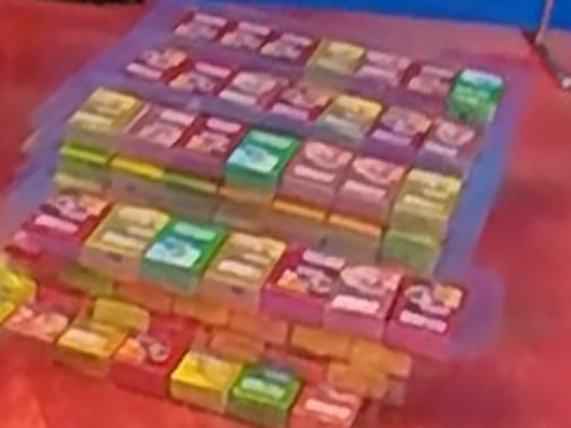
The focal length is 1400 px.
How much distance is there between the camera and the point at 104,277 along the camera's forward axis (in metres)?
0.385

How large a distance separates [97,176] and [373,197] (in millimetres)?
86

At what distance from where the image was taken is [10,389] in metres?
0.378

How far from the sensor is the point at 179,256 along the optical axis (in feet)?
1.258

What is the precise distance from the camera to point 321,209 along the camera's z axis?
41.4 centimetres

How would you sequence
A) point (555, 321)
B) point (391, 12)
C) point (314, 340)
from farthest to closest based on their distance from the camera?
point (391, 12)
point (555, 321)
point (314, 340)

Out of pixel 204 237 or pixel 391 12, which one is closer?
pixel 204 237

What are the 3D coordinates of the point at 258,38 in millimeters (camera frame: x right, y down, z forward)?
(-10, -63, 506)

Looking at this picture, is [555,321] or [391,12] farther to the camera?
[391,12]

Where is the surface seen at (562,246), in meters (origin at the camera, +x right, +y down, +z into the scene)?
(0.095, 0.011, 0.481)

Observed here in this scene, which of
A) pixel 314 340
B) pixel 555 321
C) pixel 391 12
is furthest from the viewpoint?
pixel 391 12

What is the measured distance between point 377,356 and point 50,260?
9.4 centimetres

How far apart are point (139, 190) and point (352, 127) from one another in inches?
2.86

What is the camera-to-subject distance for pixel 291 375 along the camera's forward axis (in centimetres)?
38.3

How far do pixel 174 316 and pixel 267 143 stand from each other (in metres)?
0.069

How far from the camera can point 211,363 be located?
0.385 metres

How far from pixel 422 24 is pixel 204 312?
1.014 ft

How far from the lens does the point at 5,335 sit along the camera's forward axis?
0.390 meters

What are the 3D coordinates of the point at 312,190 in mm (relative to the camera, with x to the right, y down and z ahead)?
(8, -7, 417)

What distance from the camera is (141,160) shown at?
42.6cm

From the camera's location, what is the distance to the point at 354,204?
1.356 feet

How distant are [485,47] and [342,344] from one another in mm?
308
